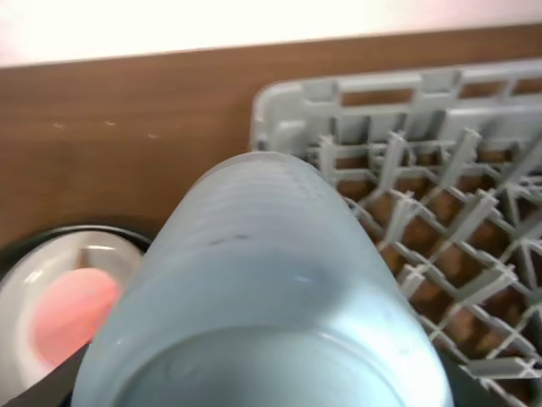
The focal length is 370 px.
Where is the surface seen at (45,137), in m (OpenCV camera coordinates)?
(-0.303, -0.089, 0.472)

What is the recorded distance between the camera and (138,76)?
49.7 cm

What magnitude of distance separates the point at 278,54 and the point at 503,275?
0.366 m

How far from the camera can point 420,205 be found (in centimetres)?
33.3

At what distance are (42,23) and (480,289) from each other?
0.594 m

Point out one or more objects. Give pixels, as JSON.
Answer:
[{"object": "blue cup", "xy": [263, 283]}]

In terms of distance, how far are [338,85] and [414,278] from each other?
16.6 cm

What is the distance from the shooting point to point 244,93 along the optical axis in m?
0.455

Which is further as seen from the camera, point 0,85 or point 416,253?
point 0,85

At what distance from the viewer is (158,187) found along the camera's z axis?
412mm

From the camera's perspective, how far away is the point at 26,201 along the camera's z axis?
429mm

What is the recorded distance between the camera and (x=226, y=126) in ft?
1.432

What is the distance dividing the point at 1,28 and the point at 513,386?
0.709 m

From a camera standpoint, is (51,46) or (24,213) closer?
(24,213)

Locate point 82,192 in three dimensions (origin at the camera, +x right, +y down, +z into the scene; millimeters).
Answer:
(-225, -13, 423)

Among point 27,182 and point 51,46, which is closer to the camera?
point 27,182

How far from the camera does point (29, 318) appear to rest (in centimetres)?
35.6

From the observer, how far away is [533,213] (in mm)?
327
